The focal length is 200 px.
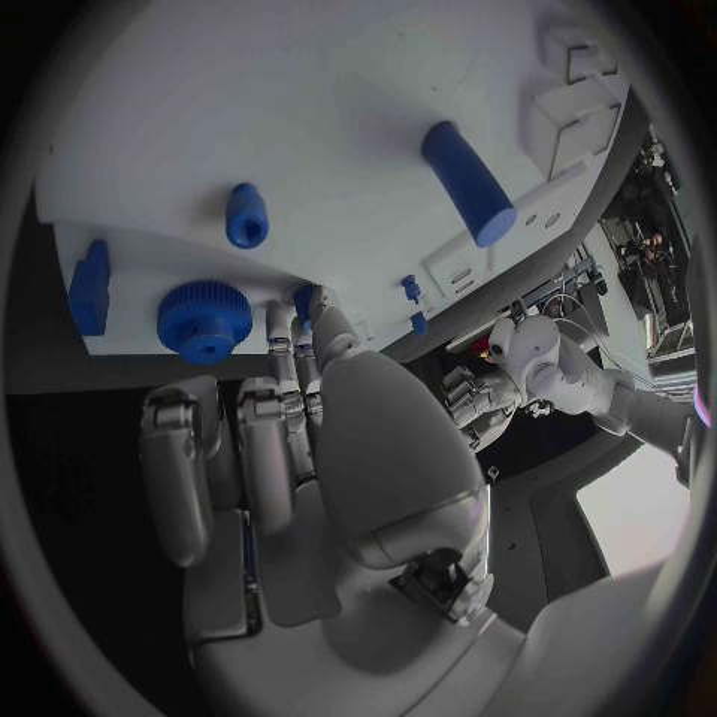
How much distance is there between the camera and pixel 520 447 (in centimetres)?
243.4

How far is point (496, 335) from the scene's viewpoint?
0.258 m

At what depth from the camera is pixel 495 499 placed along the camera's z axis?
217.9cm

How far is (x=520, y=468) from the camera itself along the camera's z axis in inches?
94.01

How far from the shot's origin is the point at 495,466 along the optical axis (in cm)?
260.4

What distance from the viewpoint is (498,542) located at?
1.580 meters

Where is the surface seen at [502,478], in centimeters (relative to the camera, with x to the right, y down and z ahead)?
(244.1, 157.3, 250.7)

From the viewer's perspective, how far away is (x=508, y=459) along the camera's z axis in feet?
8.236

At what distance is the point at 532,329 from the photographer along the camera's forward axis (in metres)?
0.235

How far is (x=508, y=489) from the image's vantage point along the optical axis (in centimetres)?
220.8
